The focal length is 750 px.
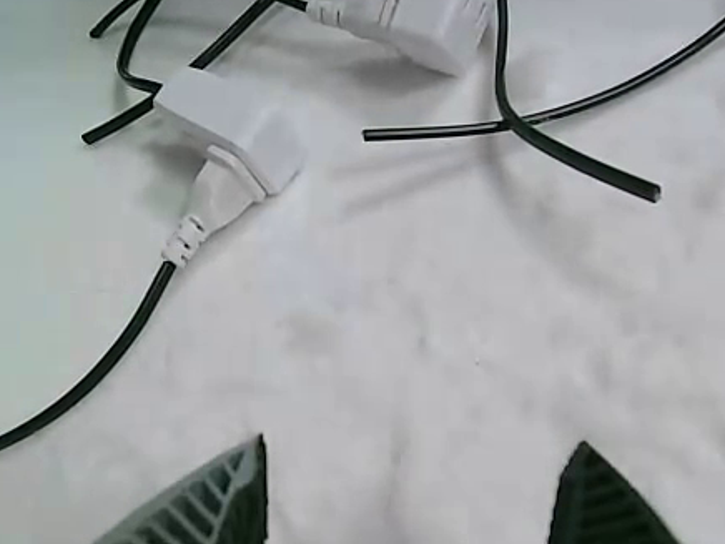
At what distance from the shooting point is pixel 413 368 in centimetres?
19.3

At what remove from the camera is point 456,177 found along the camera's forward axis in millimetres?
221

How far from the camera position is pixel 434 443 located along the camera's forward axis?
179mm

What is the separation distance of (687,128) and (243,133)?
12.2 centimetres

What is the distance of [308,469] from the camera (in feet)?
0.60

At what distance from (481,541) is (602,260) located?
3.07 inches

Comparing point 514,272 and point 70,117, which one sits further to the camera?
point 70,117

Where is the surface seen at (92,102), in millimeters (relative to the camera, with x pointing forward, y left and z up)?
(287, 104, 66)

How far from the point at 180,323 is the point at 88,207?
0.223 ft

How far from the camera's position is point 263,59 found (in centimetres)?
27.2

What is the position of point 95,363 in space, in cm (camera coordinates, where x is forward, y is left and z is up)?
(21.9, 8.0, -2.7)

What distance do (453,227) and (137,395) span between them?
0.10 m

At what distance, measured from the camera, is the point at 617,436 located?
175 millimetres

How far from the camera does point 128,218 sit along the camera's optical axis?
0.25m

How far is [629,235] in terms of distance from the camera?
19.9 cm

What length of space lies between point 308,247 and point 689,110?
0.359 feet

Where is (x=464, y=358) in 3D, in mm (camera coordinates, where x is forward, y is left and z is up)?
(192, -26, -22)

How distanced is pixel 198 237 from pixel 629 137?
0.12 meters

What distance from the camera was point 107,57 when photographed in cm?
30.1

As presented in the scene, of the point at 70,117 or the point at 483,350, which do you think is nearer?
the point at 483,350
